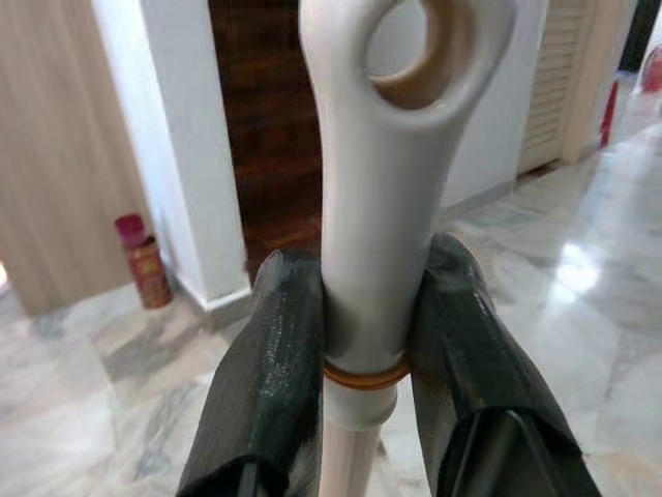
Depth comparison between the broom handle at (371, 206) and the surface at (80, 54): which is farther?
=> the surface at (80, 54)
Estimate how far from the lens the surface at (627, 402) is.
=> 100.7 cm
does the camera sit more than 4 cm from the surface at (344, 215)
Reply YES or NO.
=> YES
